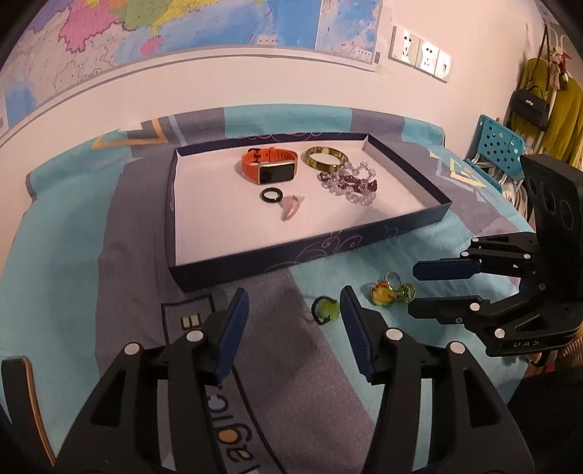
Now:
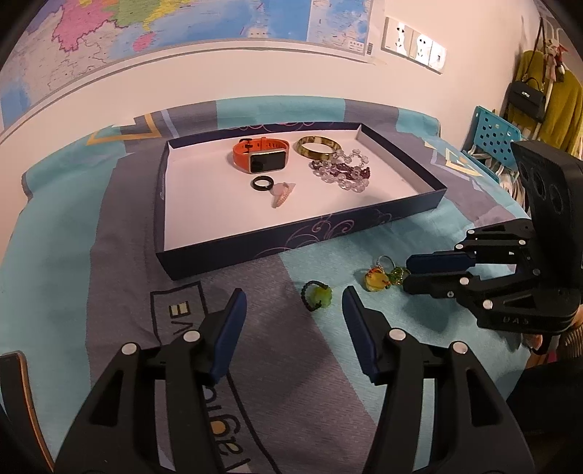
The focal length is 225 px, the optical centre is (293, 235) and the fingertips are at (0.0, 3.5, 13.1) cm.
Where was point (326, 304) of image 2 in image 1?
[335, 318]
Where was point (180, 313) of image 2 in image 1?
[192, 325]
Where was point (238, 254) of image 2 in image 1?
[248, 268]
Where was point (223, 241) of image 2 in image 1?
[235, 256]
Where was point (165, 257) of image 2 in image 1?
[178, 270]
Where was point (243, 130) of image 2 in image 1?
[252, 140]
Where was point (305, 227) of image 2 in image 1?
[316, 243]
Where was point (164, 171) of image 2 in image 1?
[173, 180]
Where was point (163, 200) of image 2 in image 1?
[173, 211]
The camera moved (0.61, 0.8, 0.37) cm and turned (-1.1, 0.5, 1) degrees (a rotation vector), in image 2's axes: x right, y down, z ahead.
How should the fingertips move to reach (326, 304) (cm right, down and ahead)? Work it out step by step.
Match in image 1: (335, 318)
Lens distortion: small
With the camera's turn undone = (335, 318) rotated by (1.1, -0.5, -1) degrees = (334, 312)
Parallax in x = 334 − 326 = 8 px, too small to triangulate
Estimated depth ≈ 14.3 cm
Right of the camera ≈ 2.2 cm
Down from the camera ≈ 4.6 cm
Offset = (right, down, depth) − fingertips = (2.2, 4.6, 14.3) − (0.0, 3.5, 13.1) = (2.2, 1.1, 1.2) cm
Is that point where the fingertips would close? maybe
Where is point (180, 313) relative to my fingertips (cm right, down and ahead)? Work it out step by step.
Match in image 1: (192, 325)
Lens distortion: too large to triangulate
Estimated depth ≈ 12.9 cm
Right of the camera ≈ -7.5 cm
Down from the camera ≈ 5.2 cm
Offset = (right, down, depth) − fingertips = (-7.5, 5.2, 12.9) − (0.0, 3.5, 13.1) = (-7.5, 1.7, -0.2) cm
Is that point where the fingertips would close? no
